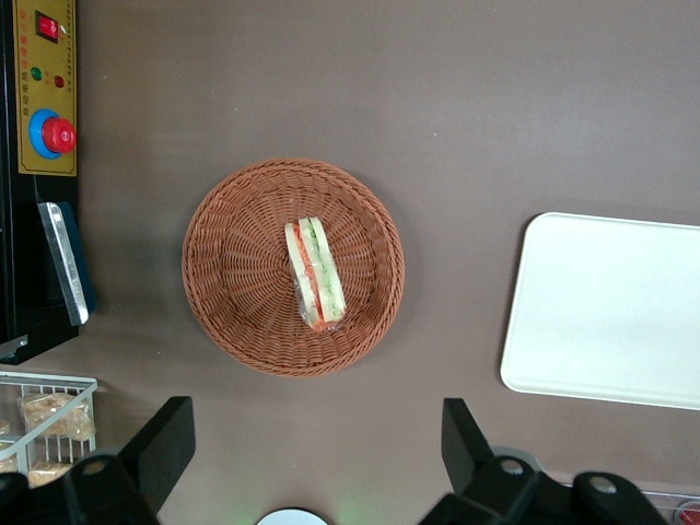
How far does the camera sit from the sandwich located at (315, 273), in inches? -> 20.0 inches.
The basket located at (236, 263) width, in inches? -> 11.5 inches.
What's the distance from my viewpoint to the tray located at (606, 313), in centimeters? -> 59.8 centimeters.
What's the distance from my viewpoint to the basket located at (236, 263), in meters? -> 0.600 meters.
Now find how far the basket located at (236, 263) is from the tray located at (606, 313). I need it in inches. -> 20.8 inches.
